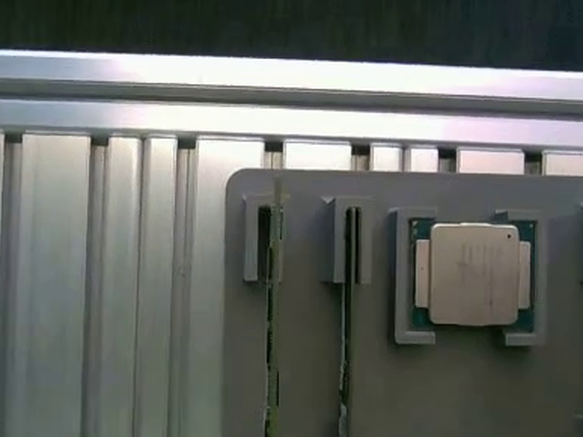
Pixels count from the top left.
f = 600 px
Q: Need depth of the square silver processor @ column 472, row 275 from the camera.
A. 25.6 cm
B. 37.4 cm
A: A.
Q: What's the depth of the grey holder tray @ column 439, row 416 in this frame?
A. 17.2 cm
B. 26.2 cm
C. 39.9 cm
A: B.
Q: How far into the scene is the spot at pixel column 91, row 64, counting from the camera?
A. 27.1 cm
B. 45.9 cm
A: A.
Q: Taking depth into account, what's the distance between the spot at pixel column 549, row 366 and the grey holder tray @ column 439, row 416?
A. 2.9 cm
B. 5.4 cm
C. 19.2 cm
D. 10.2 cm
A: B.
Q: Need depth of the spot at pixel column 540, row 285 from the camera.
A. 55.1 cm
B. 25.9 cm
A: B.
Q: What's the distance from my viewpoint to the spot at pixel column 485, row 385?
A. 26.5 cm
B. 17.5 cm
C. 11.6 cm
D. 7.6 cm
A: A.
